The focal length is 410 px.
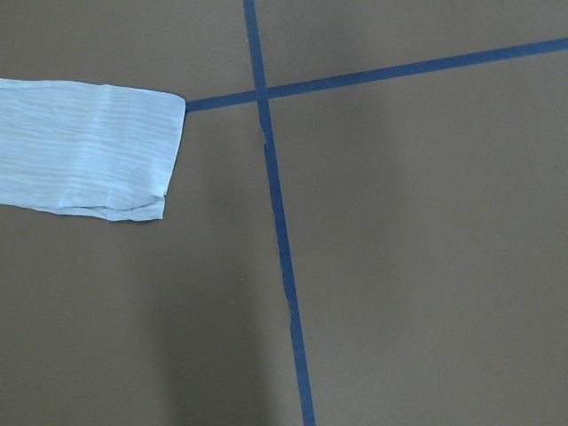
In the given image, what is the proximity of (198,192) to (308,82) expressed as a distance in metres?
0.138

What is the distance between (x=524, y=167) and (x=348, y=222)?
6.16 inches

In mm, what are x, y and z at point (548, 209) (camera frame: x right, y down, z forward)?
(222, -2, 346)

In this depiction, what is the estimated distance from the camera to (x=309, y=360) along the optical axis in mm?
349

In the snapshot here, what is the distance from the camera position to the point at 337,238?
0.355 metres

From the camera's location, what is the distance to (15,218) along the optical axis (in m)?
0.372

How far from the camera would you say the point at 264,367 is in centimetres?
35.1

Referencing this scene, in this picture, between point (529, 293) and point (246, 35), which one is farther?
point (246, 35)

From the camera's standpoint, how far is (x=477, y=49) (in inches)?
14.12

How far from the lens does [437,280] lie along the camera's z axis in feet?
1.141

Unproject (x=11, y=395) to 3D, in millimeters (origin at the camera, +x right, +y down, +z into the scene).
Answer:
(-242, 163, 361)

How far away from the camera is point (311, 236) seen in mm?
356

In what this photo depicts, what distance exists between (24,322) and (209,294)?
0.556ft

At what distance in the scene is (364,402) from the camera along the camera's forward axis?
344 mm

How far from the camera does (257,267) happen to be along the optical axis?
357 mm

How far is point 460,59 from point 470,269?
182 millimetres

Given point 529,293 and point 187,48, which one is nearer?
point 529,293

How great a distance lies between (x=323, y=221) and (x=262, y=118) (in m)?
0.106

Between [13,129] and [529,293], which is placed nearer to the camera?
[529,293]

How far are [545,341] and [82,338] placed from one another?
0.396 m

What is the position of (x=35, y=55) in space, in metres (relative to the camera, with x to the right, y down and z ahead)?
(-0.233, -0.146, 0.381)
